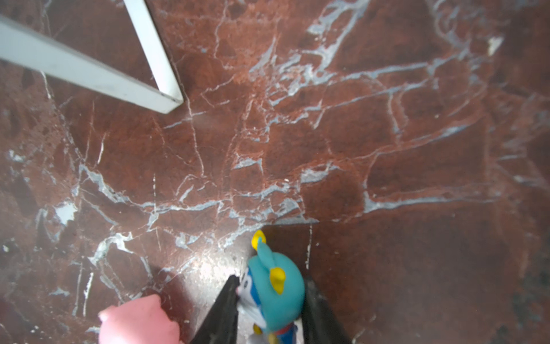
Seen from the camera, the teal hood at column 276, row 286 lies at a depth of 74mm.
In reality, the teal hood at column 276, row 286 is 20mm wide.
From the lens, the pink pig at column 139, row 322 is about 100mm away.
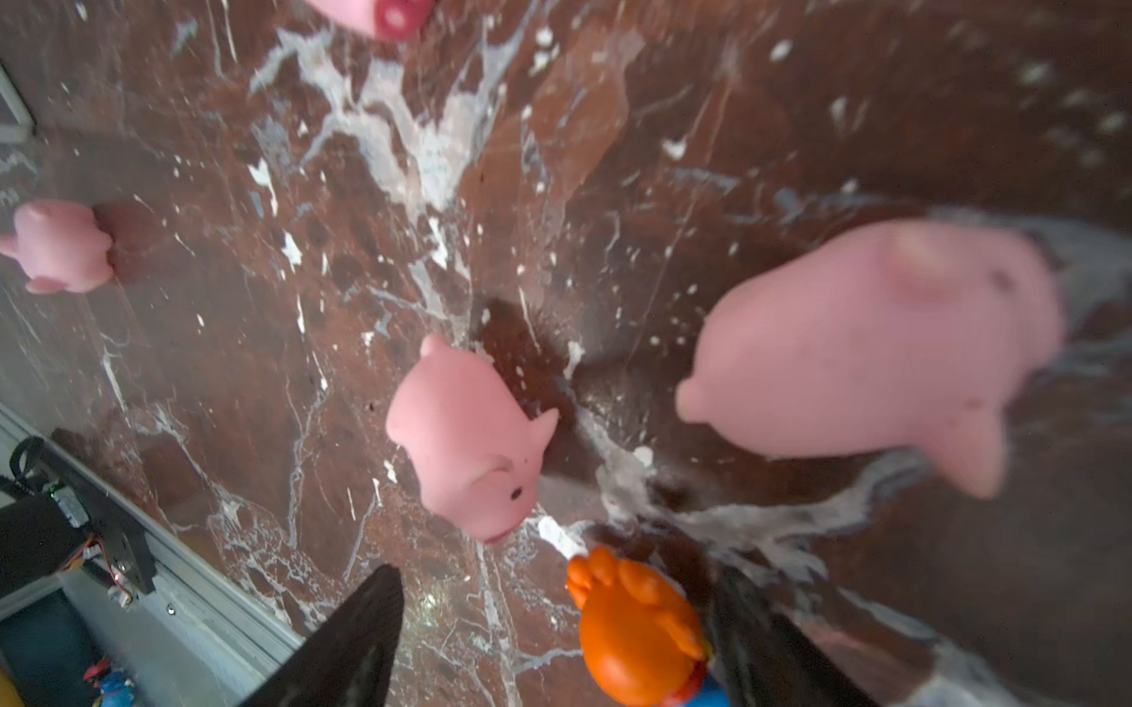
Seen from the camera, the orange figurine at column 638, row 637 lies at a depth of 90mm.
In reality, the pig at column 470, row 437 is 40mm wide.
From the lens, the pig at column 470, row 437 is about 90mm away.
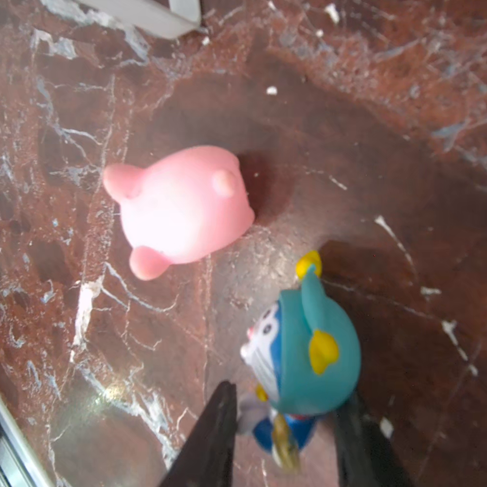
Seen from the camera, the pink pig at column 181, row 207 lies at a depth of 90mm.
In reality, the pink pig at column 181, row 207 is 30mm wide.
From the lens, the blue figurine at column 307, row 349 is about 75mm away.
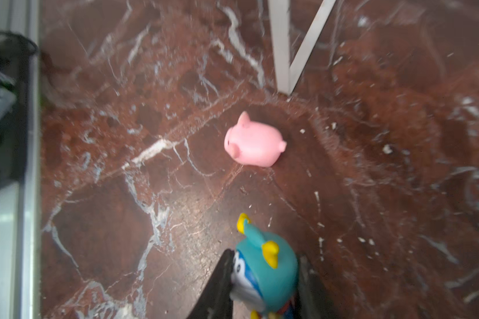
Seen from the camera, the teal-blue figurine at column 266, row 268 lies at a depth of 72mm.
From the lens, the pink pig at column 252, row 145 is about 141mm away.
